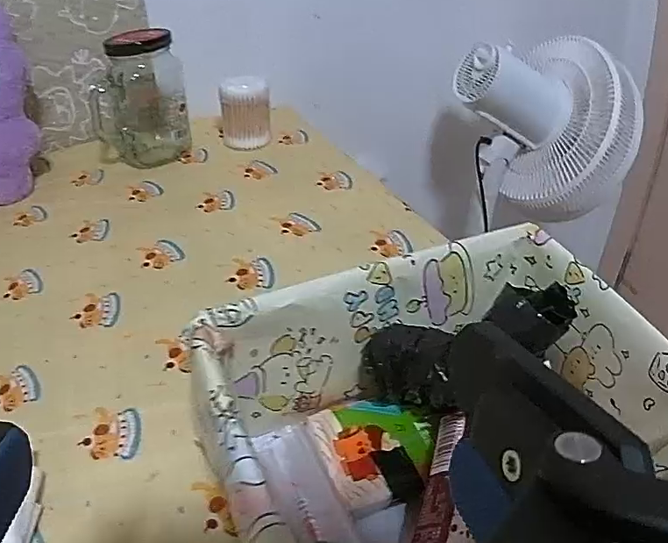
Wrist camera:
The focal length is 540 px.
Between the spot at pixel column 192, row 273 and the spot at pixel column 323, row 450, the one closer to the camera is the spot at pixel column 323, row 450.
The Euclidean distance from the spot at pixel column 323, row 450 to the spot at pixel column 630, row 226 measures 122.0cm.
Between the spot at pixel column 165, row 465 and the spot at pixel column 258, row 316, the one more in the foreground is the spot at pixel column 258, row 316.
